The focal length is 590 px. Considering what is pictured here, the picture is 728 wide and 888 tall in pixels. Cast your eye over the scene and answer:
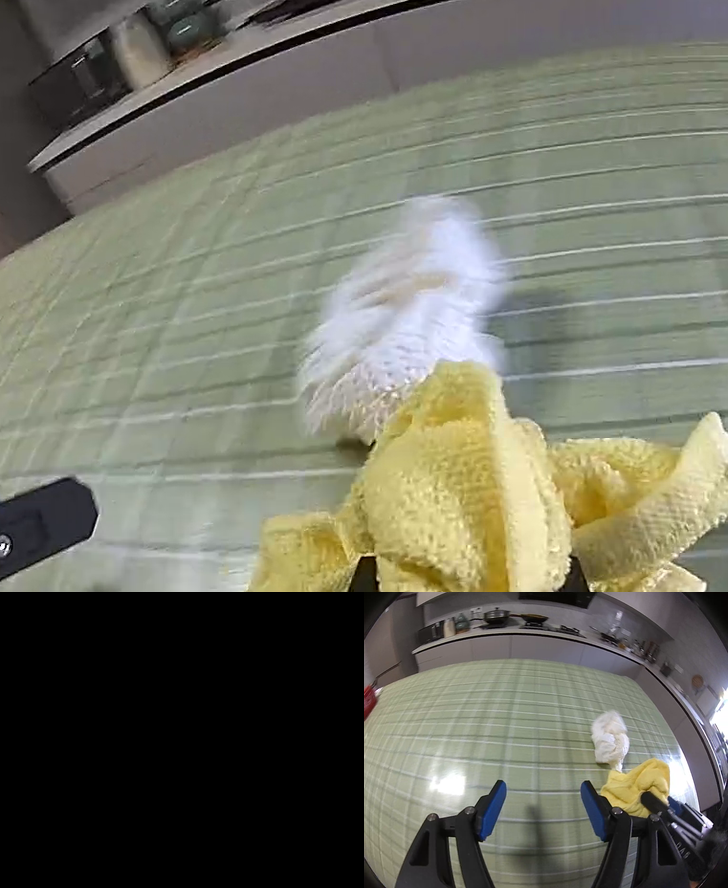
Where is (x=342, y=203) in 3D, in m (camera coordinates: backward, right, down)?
(-0.335, -0.013, -0.053)

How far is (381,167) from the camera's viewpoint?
35.3cm

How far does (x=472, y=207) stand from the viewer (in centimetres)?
27.8

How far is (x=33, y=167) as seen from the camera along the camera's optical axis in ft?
6.418

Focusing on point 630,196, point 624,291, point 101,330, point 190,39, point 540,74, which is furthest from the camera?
point 190,39

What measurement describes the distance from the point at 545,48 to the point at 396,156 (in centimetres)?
123.9

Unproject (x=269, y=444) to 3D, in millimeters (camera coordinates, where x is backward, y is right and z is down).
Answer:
(-208, -35, 53)

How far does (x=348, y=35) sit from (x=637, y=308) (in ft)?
4.832

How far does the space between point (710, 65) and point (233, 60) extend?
1.492 meters

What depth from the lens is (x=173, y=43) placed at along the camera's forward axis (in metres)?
1.903

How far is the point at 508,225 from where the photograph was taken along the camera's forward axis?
0.844ft

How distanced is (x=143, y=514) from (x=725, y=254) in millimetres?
248

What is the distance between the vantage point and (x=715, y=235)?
20.4 cm

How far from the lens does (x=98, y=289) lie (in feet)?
1.301

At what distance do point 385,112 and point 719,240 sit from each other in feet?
0.940

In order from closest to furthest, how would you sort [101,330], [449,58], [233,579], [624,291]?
[233,579] → [624,291] → [101,330] → [449,58]

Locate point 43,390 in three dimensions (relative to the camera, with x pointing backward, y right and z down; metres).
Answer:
(-0.322, -0.200, 0.047)

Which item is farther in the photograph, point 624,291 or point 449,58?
point 449,58

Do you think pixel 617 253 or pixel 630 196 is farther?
pixel 630 196

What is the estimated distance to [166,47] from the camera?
188.8 centimetres

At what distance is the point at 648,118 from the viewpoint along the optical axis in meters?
0.297

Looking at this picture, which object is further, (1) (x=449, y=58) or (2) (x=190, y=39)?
(2) (x=190, y=39)

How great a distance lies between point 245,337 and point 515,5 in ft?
4.471
